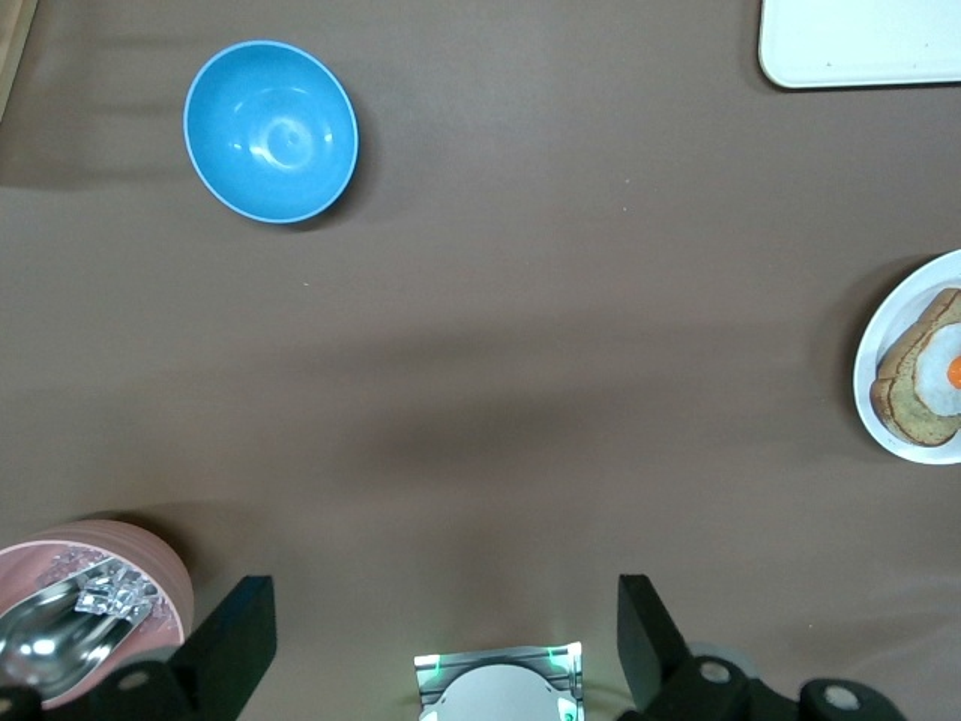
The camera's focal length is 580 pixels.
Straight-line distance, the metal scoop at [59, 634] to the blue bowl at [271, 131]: 53 centimetres.
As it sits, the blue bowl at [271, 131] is 4 centimetres tall.
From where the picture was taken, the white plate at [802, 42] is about 51 centimetres away.
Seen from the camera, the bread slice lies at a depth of 56 centimetres.
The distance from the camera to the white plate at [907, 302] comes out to 56 centimetres.
